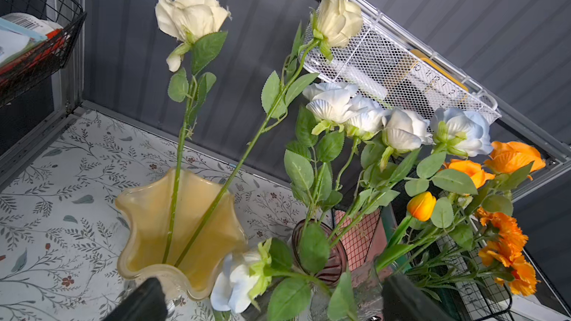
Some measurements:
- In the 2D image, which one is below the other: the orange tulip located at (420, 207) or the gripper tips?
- The gripper tips
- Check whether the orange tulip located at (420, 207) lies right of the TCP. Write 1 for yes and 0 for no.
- 1
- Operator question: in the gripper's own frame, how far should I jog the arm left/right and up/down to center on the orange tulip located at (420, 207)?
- Right: 0.236 m; down: 0.168 m
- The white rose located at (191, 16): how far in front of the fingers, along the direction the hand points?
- Approx. 0.243 m
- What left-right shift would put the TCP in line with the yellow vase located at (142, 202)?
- Left: 0.145 m
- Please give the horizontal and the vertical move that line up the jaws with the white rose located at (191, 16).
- Left: 0.088 m; up: 0.085 m
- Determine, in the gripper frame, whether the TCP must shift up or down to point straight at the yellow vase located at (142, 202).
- Down
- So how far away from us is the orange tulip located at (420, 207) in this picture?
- Approx. 0.393 m
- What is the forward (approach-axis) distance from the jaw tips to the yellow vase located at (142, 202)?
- Approx. 0.162 m
